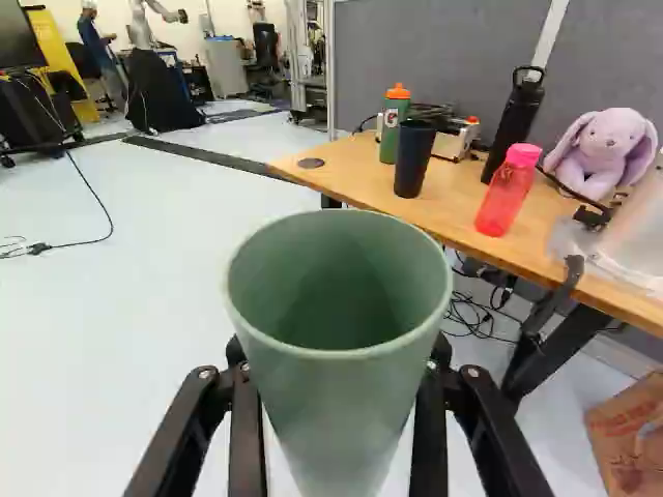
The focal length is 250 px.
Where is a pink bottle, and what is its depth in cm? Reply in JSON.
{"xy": [508, 191], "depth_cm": 44.3}
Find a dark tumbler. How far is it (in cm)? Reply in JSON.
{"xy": [413, 162], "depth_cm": 55.8}
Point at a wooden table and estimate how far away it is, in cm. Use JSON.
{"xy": [358, 171], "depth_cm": 76.2}
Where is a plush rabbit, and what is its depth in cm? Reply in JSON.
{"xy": [601, 155], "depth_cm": 55.8}
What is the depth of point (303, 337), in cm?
13.6
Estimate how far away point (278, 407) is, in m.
0.08
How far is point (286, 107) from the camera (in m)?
4.92
